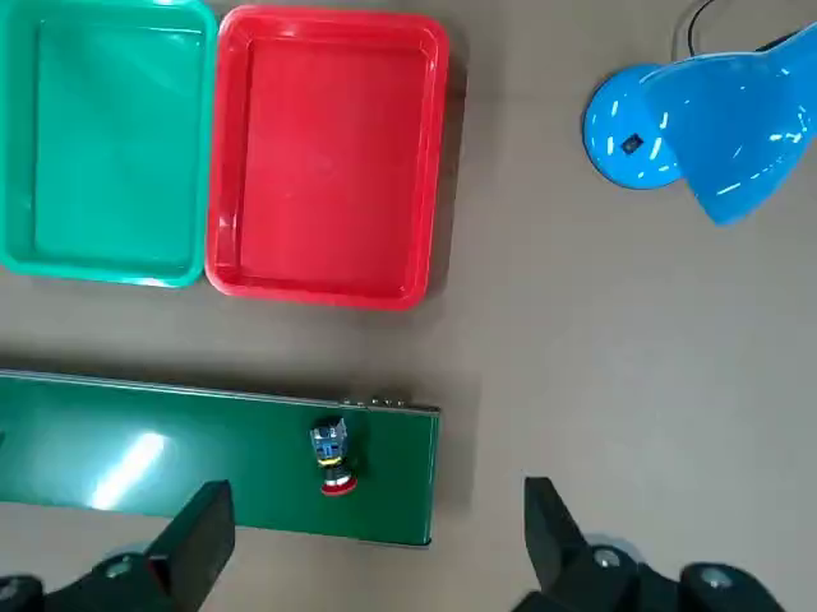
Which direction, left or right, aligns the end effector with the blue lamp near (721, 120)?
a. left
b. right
b

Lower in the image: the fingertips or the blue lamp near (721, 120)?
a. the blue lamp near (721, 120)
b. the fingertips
b

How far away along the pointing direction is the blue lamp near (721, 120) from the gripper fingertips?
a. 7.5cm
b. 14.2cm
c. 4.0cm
b

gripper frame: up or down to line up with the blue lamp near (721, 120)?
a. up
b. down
a

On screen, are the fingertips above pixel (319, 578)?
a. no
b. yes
b

